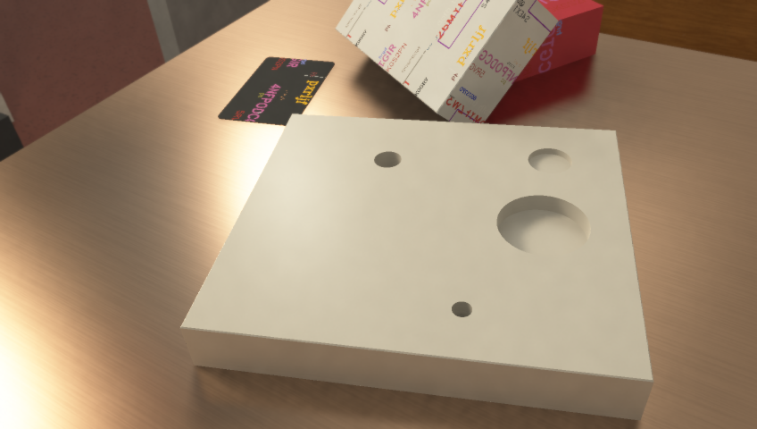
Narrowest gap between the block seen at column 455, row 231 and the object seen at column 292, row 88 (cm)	2.6
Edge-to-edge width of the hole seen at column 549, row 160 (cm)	2.2
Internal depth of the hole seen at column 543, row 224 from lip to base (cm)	0.9
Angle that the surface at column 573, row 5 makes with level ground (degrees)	0
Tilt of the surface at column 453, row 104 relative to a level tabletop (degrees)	90
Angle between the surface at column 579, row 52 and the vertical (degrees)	0
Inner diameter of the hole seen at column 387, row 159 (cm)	1.4
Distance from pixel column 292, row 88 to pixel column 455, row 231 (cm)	20.6
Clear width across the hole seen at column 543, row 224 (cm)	4.2
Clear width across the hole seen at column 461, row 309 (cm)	0.8
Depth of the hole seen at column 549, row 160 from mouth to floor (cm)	0.4
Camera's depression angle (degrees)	40
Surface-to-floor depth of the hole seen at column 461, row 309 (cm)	0.8
